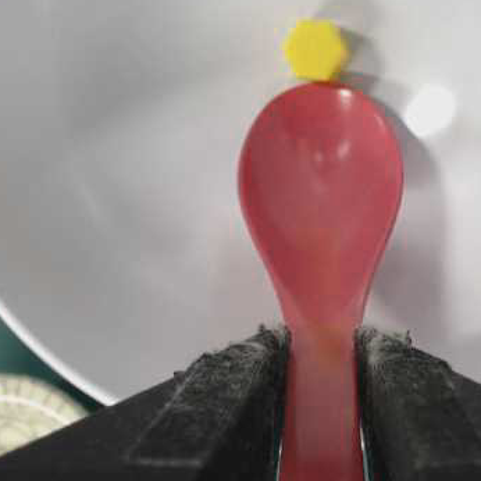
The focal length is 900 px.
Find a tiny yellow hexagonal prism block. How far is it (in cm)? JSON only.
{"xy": [312, 47], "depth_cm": 20.4}
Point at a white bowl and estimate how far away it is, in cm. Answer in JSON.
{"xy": [63, 170], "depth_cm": 20.2}
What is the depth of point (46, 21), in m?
0.199
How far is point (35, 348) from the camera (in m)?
0.184
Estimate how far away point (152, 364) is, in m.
0.192
